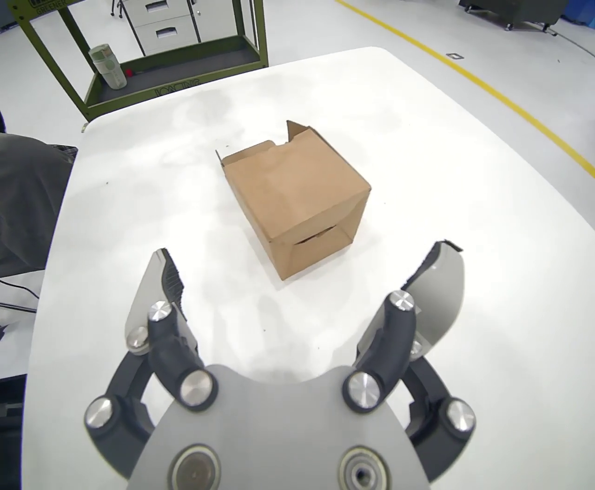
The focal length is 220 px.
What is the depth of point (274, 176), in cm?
17.1
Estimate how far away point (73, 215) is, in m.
0.284
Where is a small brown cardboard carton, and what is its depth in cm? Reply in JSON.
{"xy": [302, 199], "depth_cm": 15.9}
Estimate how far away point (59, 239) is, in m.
0.265
